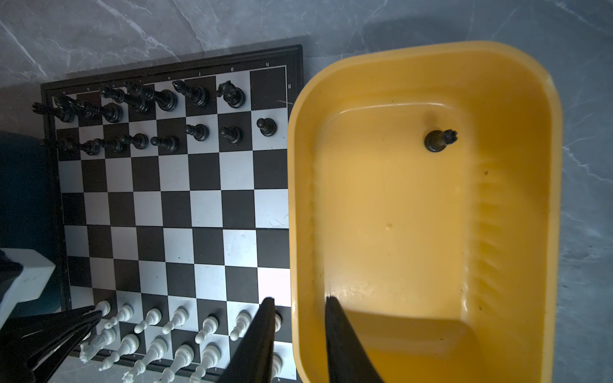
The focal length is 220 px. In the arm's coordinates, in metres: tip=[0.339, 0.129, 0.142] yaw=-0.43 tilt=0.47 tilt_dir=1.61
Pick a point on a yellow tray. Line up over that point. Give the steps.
Yellow tray: at (431, 49)
Going straight down, the gripper lands at: (324, 232)
Error right in the picture ≈ 0.071 m
Error up in the picture ≈ 0.127 m
Picture right, in the arm's axes = (cos(yaw), sin(yaw)) = (cos(-0.43), sin(-0.43)) = (0.909, -0.417)
Picture up, in the arm's axes = (-sin(yaw), cos(yaw)) = (0.417, 0.909)
Move = error right * picture right + error up * picture up = 0.071 * (0.909, -0.417) + 0.127 * (0.417, 0.909) = (0.117, 0.086) m
New position = tip + move = (0.339, 0.129) + (0.117, 0.086) = (0.456, 0.215) m
Distance to move = sqrt(0.117^2 + 0.086^2) = 0.145 m
Lined up to begin with (within 0.02 m)? 0.145 >= 0.02, so no
